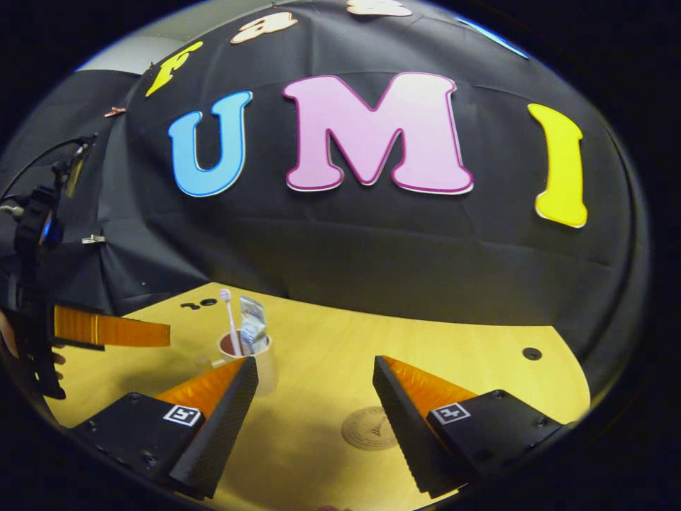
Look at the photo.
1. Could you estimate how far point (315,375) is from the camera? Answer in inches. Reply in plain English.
Its depth is about 12.7 inches.
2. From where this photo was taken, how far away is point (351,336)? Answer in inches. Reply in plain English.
Depth: 17.6 inches.
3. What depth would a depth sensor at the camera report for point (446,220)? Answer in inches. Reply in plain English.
About 15.7 inches from the camera.
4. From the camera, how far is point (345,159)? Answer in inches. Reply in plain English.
The depth is 16.1 inches.
